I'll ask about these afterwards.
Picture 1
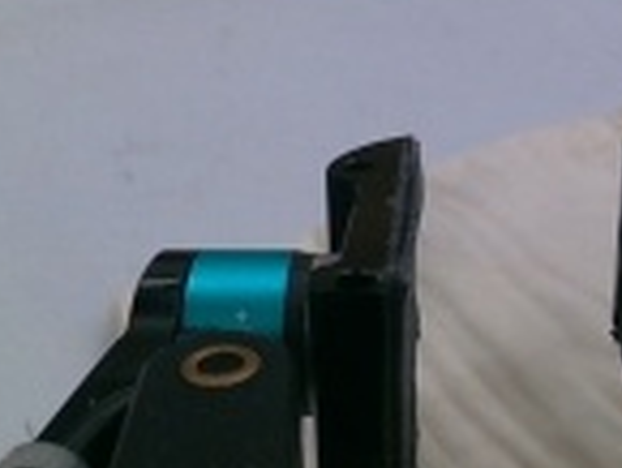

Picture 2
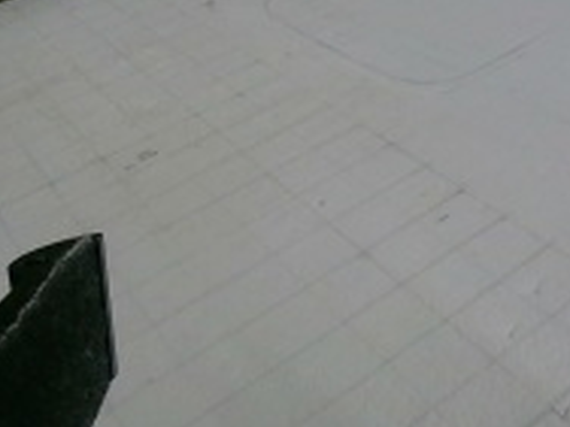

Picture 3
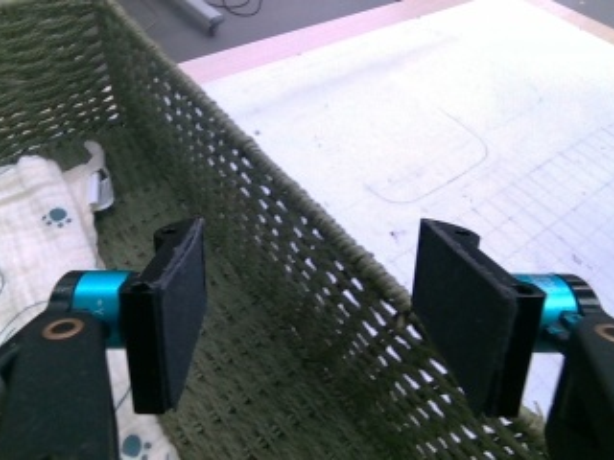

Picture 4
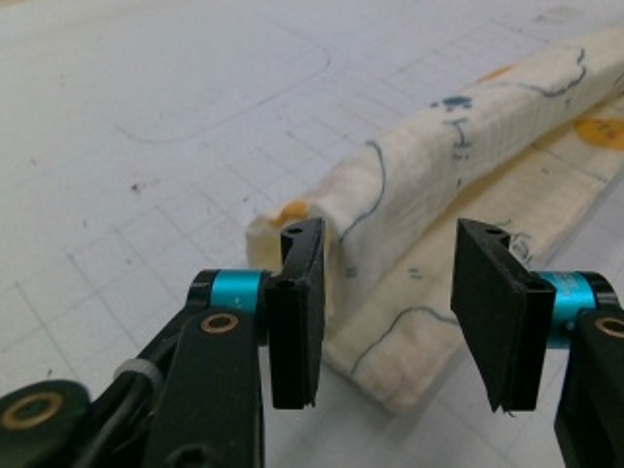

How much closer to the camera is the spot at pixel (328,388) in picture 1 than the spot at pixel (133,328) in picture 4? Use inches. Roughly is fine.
3 in
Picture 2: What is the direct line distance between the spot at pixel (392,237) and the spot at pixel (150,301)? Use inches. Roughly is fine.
~3 in
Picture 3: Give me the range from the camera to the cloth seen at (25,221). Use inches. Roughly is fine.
~10 in
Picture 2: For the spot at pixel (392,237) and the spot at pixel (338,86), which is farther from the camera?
the spot at pixel (338,86)
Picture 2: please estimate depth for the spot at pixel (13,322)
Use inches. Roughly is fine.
~3 in
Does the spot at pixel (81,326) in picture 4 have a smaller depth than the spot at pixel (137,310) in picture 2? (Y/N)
Y
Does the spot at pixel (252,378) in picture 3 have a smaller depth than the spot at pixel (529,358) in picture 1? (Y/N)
N
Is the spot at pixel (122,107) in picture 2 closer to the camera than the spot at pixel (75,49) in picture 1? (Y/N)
N
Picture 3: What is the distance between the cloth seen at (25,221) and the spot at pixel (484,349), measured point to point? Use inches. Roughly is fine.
~11 in
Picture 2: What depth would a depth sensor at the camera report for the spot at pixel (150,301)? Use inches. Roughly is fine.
~9 in
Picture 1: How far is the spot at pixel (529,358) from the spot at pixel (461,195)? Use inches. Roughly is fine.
~2 in
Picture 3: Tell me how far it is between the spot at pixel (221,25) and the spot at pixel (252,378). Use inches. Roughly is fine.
~69 in
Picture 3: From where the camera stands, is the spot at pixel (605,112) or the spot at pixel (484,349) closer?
the spot at pixel (484,349)
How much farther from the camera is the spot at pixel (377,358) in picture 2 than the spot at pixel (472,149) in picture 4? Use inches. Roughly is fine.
1 in
